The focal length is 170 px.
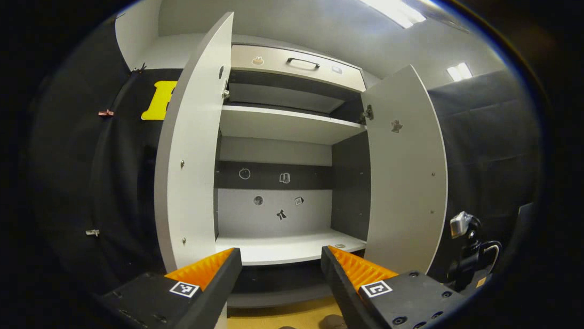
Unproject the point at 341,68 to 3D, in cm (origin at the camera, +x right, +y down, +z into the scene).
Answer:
(19.8, -42.6, 54.8)

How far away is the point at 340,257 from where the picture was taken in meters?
0.12

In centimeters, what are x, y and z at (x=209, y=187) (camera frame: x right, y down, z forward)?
(-17.1, 5.4, 32.3)

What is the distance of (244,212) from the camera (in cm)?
61.9

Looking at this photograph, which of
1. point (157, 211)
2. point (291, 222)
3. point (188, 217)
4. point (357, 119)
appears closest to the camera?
point (157, 211)

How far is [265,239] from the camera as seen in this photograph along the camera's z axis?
0.56 meters

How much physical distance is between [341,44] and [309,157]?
189.4cm

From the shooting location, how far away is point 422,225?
290mm

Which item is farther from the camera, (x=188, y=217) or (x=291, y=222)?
(x=291, y=222)

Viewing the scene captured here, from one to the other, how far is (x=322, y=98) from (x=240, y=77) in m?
0.34

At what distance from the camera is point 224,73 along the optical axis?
0.35 meters

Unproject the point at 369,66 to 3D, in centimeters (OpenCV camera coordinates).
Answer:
(112.4, -157.6, 186.2)

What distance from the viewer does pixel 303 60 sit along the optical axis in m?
0.49

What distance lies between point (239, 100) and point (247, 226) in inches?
23.52

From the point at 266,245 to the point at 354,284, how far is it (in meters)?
0.49

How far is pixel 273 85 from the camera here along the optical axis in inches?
21.52

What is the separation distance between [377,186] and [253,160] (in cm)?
46.6

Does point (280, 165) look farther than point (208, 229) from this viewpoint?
Yes

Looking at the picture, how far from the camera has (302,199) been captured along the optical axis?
0.70 metres

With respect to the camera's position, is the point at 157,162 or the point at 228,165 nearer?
the point at 157,162

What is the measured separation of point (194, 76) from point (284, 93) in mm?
510

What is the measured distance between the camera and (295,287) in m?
0.45

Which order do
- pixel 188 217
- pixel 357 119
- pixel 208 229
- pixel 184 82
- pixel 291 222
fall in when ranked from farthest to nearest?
pixel 291 222 → pixel 357 119 → pixel 208 229 → pixel 188 217 → pixel 184 82
